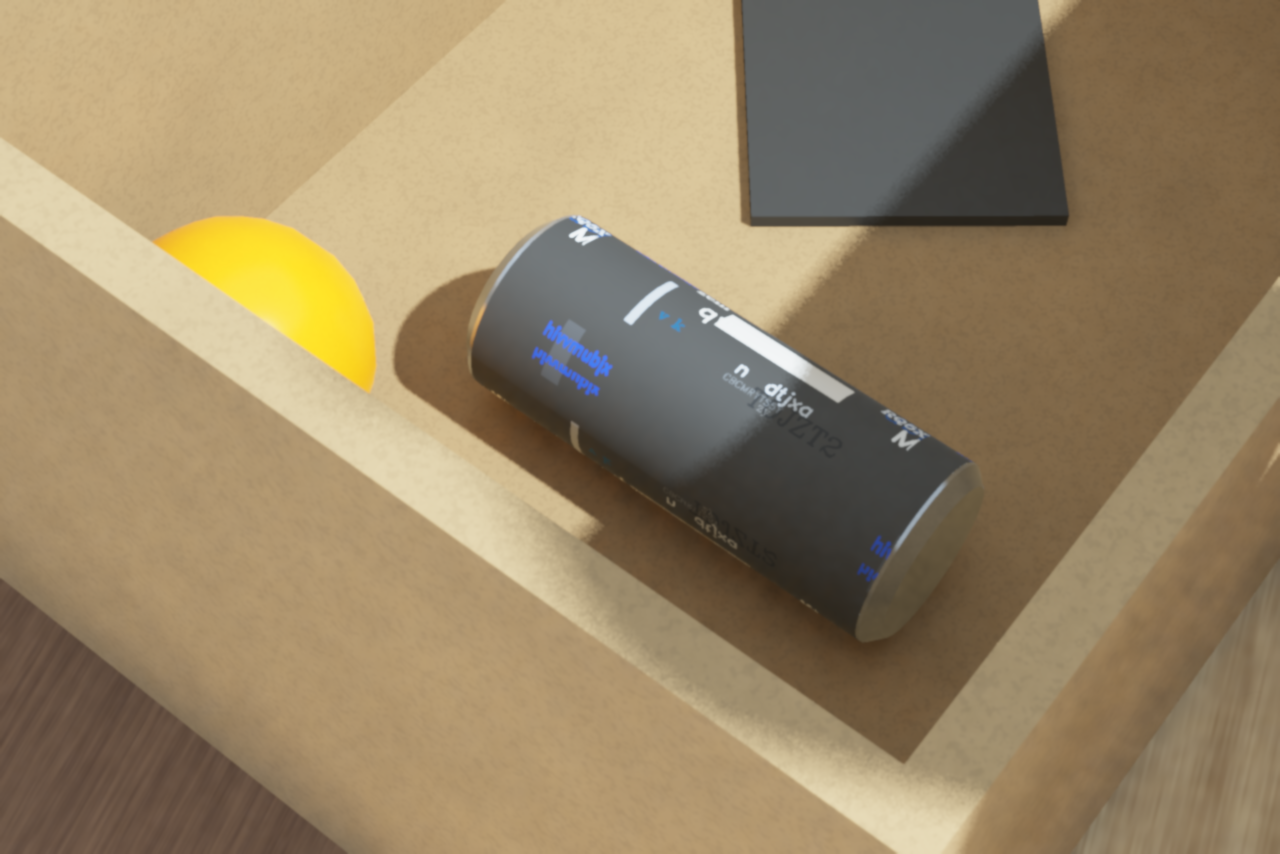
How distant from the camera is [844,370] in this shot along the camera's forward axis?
0.591 metres

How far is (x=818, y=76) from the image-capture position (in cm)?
64.2

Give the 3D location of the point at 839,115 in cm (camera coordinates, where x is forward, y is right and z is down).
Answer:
(63.4, 6.0, -9.3)

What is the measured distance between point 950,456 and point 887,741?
0.243ft

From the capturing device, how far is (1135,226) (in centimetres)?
61.8

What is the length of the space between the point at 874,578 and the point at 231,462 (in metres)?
0.197

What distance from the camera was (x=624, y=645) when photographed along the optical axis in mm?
305

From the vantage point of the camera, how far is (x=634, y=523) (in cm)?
56.5

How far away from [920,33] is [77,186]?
26.3cm

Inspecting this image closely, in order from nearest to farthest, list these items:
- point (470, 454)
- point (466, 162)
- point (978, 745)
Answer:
point (978, 745), point (470, 454), point (466, 162)

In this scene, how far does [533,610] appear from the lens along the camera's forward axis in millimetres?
315

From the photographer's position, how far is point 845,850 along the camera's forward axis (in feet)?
0.987

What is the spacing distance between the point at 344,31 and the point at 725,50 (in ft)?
0.404

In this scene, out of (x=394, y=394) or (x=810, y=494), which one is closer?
(x=810, y=494)

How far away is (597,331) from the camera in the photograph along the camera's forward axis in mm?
536

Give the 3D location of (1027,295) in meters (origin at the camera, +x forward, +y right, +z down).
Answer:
(0.605, 0.111, -0.038)

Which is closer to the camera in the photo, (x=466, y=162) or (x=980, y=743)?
(x=980, y=743)

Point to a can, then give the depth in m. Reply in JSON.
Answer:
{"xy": [724, 425], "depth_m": 0.522}
